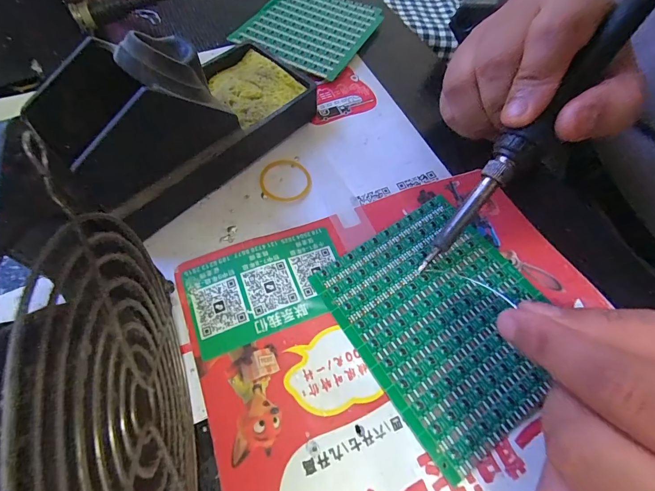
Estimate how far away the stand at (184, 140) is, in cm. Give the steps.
Endpoints: (82, 201), (276, 59)
True size ≈ 13.3 cm
Size in pixels = √((276 − 82)² + (201 − 59)²) = 240 px
Focal length ≈ 340 px
Distance from the camera = focal length × true size ÷ size in pixels = 340 × 13.3 ÷ 240 = 18.8 cm
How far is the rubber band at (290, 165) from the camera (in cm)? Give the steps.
Endpoints: (258, 181), (312, 181)
True size ≈ 3.3 cm
Size in pixels = 312 − 258 = 54 px
Distance from the camera = focal length × true size ÷ size in pixels = 340 × 3.3 ÷ 54 = 20.8 cm
